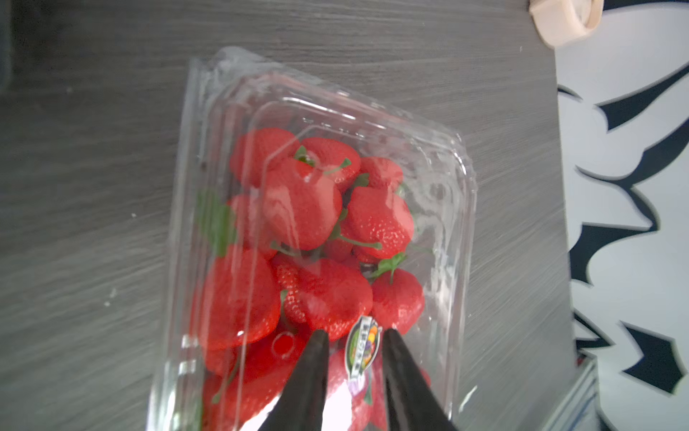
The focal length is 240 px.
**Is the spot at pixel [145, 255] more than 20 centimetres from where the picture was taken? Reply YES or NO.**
NO

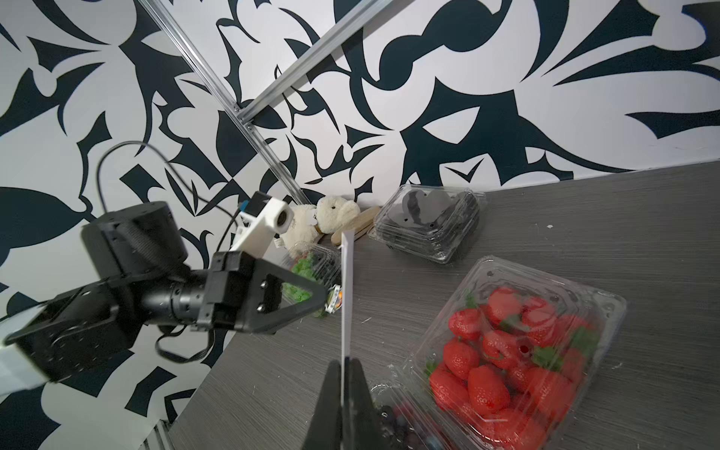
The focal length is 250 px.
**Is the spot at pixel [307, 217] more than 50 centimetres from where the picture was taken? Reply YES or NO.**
YES

